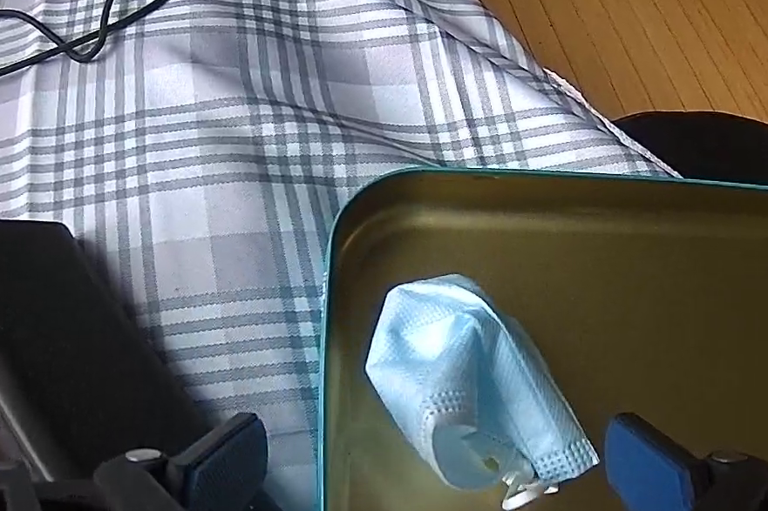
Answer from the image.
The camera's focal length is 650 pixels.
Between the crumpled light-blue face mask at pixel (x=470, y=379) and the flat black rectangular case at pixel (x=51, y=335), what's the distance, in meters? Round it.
Approx. 0.14 meters.

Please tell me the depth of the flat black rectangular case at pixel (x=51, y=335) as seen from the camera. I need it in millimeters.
Approx. 184 millimeters.

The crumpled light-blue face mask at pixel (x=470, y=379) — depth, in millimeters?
Approx. 192 millimeters.

